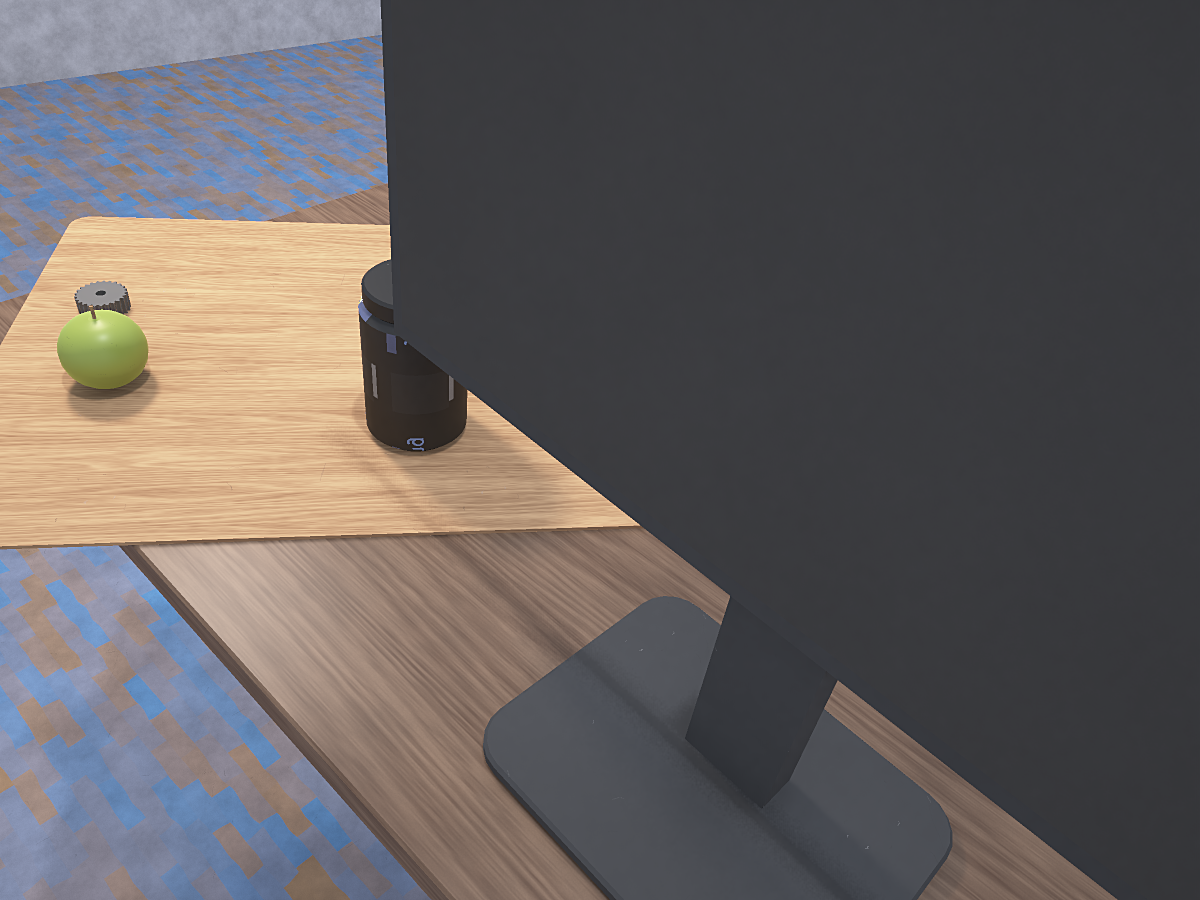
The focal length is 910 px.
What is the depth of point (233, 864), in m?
1.286
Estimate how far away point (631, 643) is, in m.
0.556
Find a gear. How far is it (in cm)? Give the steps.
Pixel: (103, 297)
Endpoints: (74, 297), (128, 298)
Span in the image = √((128 - 74)² + (298 - 297)²) = 54 px
Real span ≈ 4.2 cm
Distance from the camera = focal length · real span / span in the image = 910 · 4.2 / 54 = 70.8 cm
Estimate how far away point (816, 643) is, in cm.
38.6
